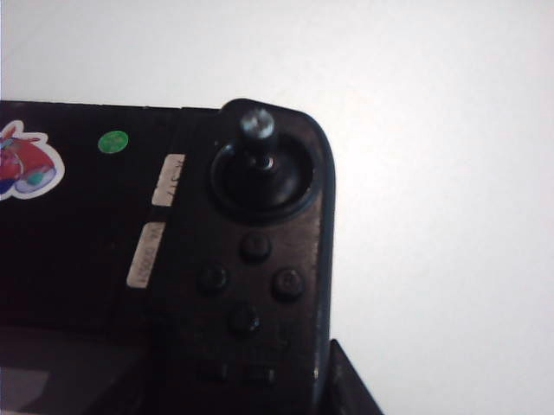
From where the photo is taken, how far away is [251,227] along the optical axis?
93 millimetres

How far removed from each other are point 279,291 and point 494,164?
0.362 feet

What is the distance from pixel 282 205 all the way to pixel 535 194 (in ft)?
0.349

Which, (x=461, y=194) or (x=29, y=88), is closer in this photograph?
(x=461, y=194)

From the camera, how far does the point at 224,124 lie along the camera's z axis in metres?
0.106

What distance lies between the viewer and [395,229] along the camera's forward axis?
0.464 ft

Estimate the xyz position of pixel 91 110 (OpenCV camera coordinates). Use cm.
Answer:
(-6.6, -3.3, 13.6)

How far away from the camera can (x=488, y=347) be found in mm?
123

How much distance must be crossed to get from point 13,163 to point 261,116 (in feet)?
0.288

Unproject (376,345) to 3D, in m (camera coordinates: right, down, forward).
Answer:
(0.030, 0.044, 0.125)

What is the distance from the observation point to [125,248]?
0.108 meters

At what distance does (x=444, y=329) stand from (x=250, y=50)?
14.3 cm

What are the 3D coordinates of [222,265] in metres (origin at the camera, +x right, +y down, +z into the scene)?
(-0.014, 0.014, 0.090)

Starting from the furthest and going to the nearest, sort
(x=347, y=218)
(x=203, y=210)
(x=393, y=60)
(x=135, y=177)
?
1. (x=393, y=60)
2. (x=347, y=218)
3. (x=135, y=177)
4. (x=203, y=210)

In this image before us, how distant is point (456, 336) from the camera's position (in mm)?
125

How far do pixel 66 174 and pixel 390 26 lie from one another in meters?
0.152

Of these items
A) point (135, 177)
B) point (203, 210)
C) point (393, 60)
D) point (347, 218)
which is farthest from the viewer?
point (393, 60)

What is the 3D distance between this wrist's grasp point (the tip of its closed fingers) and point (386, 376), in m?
0.050

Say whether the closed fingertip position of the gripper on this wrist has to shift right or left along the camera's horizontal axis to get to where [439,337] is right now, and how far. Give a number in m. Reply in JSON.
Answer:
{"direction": "right", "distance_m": 0.059}

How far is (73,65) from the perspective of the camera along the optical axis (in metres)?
0.186

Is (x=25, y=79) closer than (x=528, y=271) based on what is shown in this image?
No

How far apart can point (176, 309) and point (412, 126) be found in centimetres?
12.0

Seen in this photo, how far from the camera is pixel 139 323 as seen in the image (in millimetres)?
98

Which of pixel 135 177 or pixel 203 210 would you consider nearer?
pixel 203 210

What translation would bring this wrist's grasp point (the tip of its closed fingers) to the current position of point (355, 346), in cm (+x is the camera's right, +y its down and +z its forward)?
(3.2, 0.7, 2.9)

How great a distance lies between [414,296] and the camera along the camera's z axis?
0.131m
